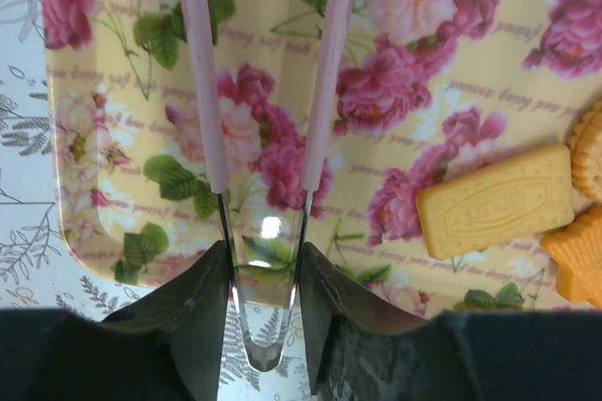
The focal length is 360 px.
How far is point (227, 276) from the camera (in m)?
0.136
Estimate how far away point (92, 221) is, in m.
0.154
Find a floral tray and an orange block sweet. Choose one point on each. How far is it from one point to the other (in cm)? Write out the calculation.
Floral tray: pixel (470, 83), depth ≈ 12.9 cm
Orange block sweet: pixel (581, 248), depth ≈ 14.5 cm
Offset across the image ≈ 8.2 cm
Depth offset = 14.5 - 12.9 = 1.6 cm
Distance = √(offset across the image² + depth offset²) = √(8.2² + 1.6²) = 8.4 cm
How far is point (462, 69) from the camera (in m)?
0.127
